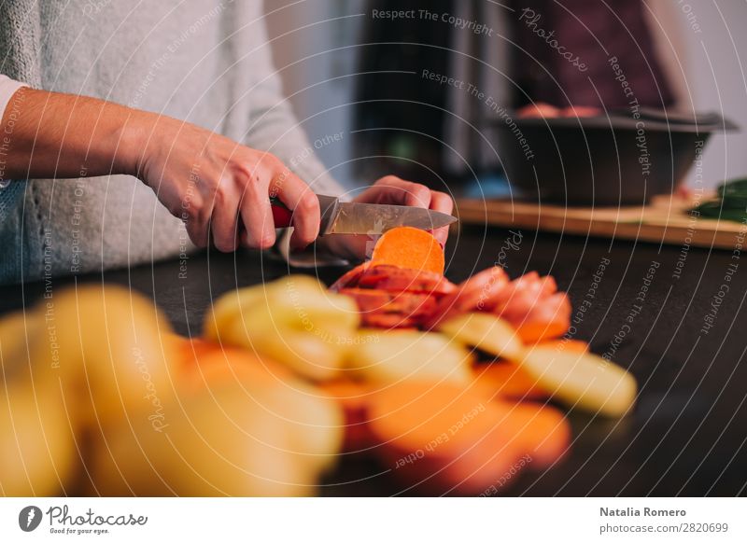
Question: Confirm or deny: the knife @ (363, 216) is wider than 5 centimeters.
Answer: No.

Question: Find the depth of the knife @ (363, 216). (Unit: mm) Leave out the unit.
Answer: 776

